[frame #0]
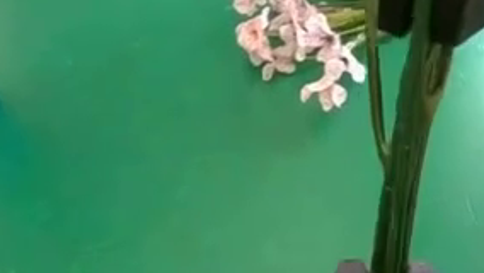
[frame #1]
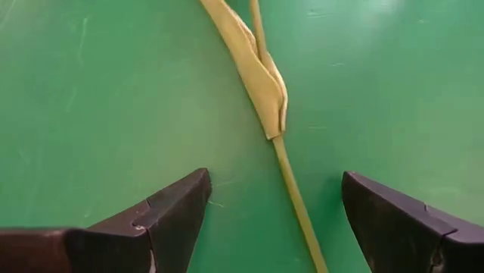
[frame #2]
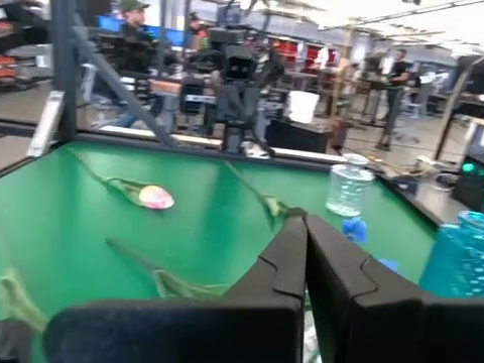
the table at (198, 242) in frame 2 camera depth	17.3 inches
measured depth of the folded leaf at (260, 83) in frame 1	4.2 inches
